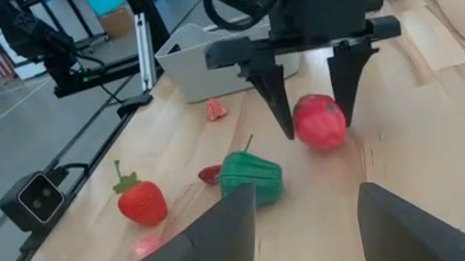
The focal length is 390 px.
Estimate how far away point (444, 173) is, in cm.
29.3
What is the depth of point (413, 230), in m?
0.075
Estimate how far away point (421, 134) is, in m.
0.339
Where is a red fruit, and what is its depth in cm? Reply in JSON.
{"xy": [317, 121], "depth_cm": 34.2}
